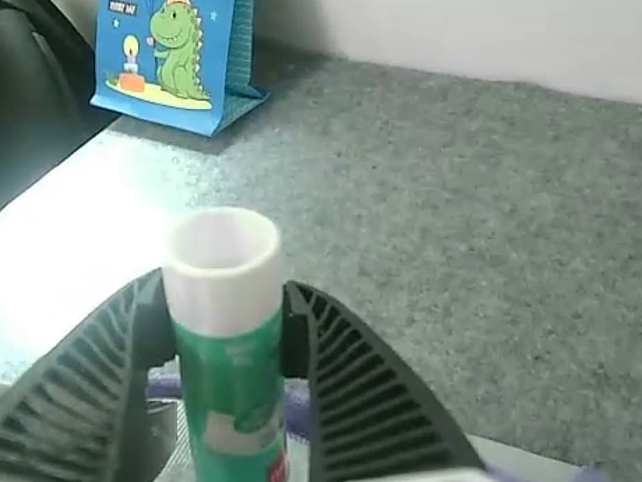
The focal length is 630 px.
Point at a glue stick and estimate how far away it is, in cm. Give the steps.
Position in the image: (228, 439)
Edge pixels: (180, 367), (279, 364)
Size in the image = √((279 − 180)² + (367 − 364)²) = 99 px
Physical size ≈ 2.0 cm
Depth = focal length × physical size / size in the image = 630 × 2.0 / 99 = 12.7 cm
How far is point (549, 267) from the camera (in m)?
0.369
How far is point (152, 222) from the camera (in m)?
0.520
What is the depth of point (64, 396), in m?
0.092
